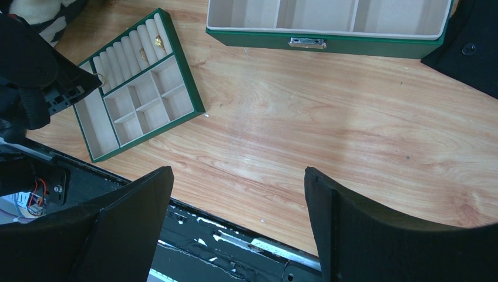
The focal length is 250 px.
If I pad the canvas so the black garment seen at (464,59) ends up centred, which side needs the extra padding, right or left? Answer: right
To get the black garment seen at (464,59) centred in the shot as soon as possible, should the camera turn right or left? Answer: right
